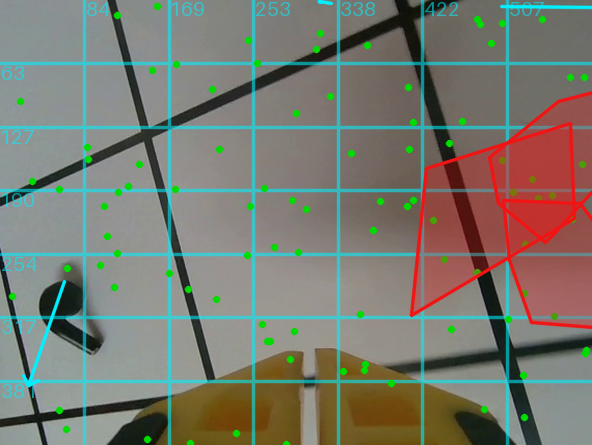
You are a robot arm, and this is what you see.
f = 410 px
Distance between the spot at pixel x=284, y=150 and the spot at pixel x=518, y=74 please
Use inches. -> 2.8 inches.
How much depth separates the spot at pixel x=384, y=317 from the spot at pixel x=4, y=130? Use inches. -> 2.3 inches.
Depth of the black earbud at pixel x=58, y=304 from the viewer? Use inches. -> 6.5 inches.
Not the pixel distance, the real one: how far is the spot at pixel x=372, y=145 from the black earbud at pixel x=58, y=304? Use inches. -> 5.5 inches.
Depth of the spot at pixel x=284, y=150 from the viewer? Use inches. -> 5.3 inches.
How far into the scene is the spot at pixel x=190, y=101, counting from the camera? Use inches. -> 5.8 inches.
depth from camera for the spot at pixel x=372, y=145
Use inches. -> 4.9 inches.
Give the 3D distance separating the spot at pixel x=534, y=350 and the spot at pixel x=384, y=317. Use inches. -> 1.6 inches.
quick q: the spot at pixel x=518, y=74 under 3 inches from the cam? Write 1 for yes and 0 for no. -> 0
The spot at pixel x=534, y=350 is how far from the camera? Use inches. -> 4.4 inches.
